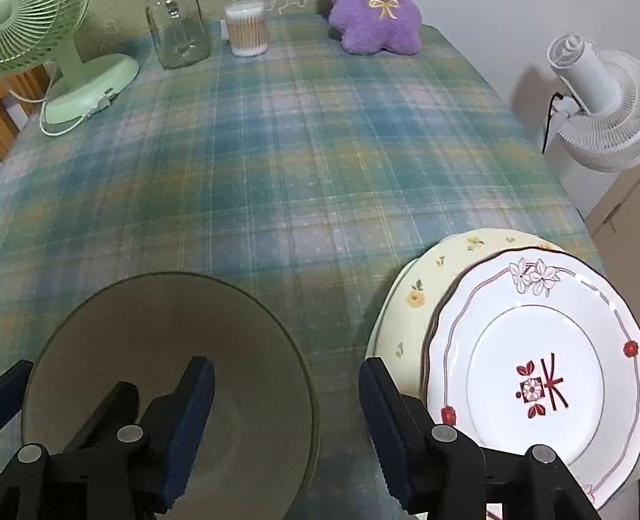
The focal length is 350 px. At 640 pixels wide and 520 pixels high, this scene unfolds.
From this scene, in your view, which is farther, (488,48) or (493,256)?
(488,48)

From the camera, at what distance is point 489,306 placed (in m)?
0.200

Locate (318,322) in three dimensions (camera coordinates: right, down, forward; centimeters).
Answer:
(-0.1, 4.2, 23.3)

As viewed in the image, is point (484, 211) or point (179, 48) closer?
point (484, 211)

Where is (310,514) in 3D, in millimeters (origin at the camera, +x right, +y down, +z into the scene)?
(-2, 150, 169)

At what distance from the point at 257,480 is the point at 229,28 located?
49.6 cm

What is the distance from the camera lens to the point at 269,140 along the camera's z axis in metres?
0.327

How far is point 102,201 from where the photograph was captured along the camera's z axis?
28.8 cm

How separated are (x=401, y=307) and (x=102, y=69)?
0.532m

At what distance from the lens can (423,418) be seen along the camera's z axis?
0.083 meters

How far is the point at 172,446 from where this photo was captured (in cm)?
6.8

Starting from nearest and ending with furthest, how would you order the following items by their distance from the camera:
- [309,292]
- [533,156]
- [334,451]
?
[334,451] < [309,292] < [533,156]

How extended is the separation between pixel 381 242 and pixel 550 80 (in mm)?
762

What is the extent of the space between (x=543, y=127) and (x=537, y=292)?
568 mm

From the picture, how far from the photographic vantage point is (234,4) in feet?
1.236

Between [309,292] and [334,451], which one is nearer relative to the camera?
[334,451]

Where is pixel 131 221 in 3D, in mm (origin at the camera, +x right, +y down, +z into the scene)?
(-164, -36, 275)

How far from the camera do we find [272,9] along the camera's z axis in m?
0.478

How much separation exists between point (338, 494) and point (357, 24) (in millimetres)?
511

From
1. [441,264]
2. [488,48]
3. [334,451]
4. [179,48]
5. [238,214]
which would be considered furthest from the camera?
[488,48]

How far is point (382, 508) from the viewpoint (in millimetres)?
171

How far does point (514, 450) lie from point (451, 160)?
260mm

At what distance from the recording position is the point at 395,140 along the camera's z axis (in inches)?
12.99
